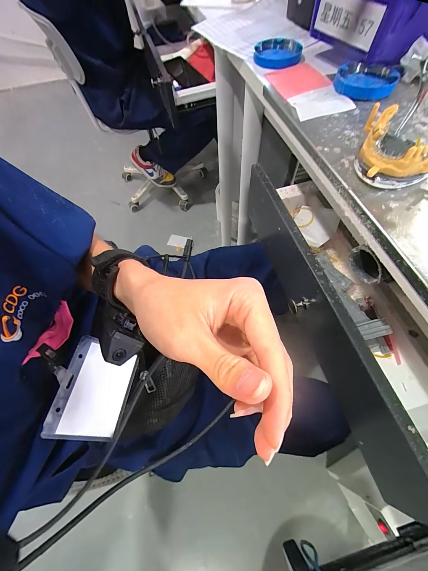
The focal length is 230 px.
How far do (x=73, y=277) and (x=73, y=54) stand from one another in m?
0.96

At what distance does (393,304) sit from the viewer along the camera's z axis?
1.100ft

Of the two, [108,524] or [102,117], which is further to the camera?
[102,117]

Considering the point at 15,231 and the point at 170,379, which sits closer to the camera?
the point at 15,231

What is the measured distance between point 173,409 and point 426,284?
1.114ft

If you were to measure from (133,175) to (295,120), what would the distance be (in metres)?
1.46

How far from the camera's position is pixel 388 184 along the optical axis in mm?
236

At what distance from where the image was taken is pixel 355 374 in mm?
520

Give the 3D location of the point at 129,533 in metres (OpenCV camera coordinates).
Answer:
(-0.271, 0.798, 0.756)

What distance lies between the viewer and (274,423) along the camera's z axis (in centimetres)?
10.8

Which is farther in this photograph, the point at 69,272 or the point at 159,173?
the point at 159,173

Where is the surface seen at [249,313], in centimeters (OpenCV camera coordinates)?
(2.0, 1.6, 13.7)

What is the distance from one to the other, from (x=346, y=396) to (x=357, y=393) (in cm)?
2.4

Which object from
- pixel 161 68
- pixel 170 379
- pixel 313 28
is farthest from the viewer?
pixel 161 68

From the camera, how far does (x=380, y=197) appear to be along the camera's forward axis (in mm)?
241

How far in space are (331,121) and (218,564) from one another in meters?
1.21

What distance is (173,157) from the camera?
1.21 m

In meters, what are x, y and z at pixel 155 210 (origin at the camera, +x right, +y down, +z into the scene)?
(-0.364, -0.466, 1.458)

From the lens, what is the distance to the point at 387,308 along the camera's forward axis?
0.34 metres

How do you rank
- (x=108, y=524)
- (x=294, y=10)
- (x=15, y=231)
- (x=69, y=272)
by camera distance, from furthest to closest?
(x=108, y=524) > (x=294, y=10) > (x=69, y=272) > (x=15, y=231)

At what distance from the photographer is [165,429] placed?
1.158 feet

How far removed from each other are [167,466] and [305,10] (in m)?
0.86

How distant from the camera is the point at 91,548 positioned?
725 mm
